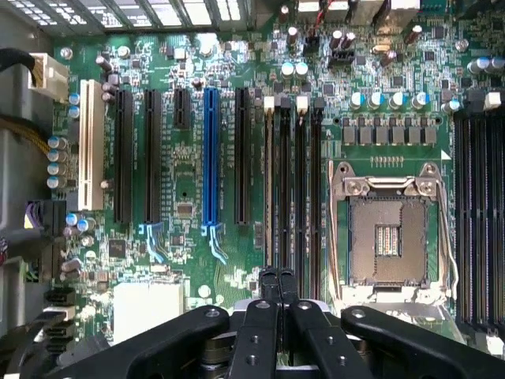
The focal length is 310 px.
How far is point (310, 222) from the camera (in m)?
0.203
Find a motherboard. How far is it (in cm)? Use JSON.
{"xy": [189, 182], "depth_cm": 21.2}
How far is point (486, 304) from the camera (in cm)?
19.5
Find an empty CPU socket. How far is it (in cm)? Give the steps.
Position in the image: (388, 236)
Endpoints: (388, 197), (388, 284)
Span in pixels = 284 - 197 = 87 px
Actual span ≈ 5.6 cm
Distance from the camera = focal length · actual span / span in pixels = 310 · 5.6 / 87 = 20.0 cm
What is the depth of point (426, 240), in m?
0.200
